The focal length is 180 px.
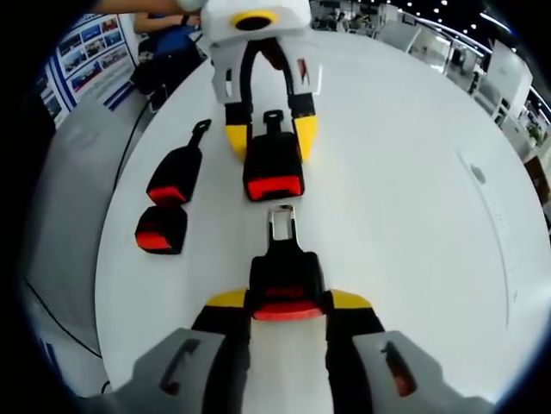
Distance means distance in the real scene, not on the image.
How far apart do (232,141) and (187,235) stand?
0.332ft

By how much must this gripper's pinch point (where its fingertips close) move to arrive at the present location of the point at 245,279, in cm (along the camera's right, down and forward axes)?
(-3.3, -0.8, 1.0)

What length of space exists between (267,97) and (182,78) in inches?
57.53

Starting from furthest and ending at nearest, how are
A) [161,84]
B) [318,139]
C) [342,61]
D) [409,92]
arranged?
[161,84] → [342,61] → [409,92] → [318,139]

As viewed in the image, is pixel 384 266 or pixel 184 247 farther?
pixel 184 247

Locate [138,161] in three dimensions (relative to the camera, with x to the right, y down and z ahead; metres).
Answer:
(-0.251, -0.085, 0.233)

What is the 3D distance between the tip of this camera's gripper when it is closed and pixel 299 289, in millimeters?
23

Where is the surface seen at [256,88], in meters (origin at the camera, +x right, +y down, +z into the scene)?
(-0.049, -0.234, 0.288)

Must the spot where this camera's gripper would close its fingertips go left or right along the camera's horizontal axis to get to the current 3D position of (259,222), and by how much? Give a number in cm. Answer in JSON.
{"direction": "left", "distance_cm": 2.4}

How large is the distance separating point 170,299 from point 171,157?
153mm

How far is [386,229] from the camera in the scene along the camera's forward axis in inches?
5.60

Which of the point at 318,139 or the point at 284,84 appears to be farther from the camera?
the point at 284,84

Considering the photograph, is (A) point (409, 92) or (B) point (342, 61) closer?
(A) point (409, 92)

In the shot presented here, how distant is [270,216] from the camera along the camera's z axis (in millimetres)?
149

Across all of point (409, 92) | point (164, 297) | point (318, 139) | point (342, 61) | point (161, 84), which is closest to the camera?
point (164, 297)

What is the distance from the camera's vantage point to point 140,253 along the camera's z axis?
0.502ft

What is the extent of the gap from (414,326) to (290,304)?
113 millimetres

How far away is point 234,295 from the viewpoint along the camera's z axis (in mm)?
93

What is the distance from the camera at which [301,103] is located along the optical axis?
14.2cm

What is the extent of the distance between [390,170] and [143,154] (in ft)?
1.23

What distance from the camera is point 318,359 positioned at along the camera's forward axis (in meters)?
0.10

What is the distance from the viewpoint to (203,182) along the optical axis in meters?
0.19

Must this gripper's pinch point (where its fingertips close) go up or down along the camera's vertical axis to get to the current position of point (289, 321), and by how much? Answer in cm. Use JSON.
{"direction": "down", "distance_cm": 2.0}

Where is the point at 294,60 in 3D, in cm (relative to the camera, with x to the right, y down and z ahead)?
(1.0, -12.9, 11.7)

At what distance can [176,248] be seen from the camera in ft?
0.46

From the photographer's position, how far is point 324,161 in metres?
0.18

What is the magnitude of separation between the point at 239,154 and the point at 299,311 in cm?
15.0
